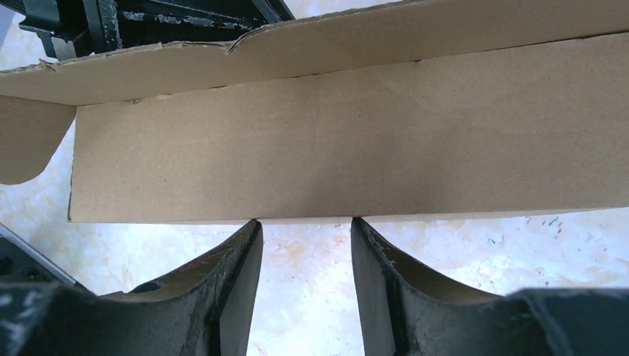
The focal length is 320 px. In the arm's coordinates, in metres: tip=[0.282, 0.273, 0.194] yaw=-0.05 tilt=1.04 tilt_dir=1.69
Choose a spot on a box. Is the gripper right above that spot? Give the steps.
Box: at (431, 107)
Spot straight below the gripper: (306, 224)
Error right in the image ~ 0.056 m
Error up in the image ~ 0.045 m
Image right, in the arm's axes = (cos(yaw), sin(yaw)) = (cos(-0.05), sin(-0.05)) = (0.999, -0.050)
Image up, in the arm's axes = (-sin(yaw), cos(yaw)) = (0.050, 0.999)
Move = error right * image right + error up * image up = 0.056 * (0.999, -0.050) + 0.045 * (0.050, 0.999) = (0.058, 0.042) m
New position = tip + move = (0.282, 0.273) + (0.058, 0.042) = (0.340, 0.315) m
Length of the move = sqrt(0.058**2 + 0.042**2) = 0.072 m
Lined up (within 0.02 m)? 0.072 >= 0.02, so no
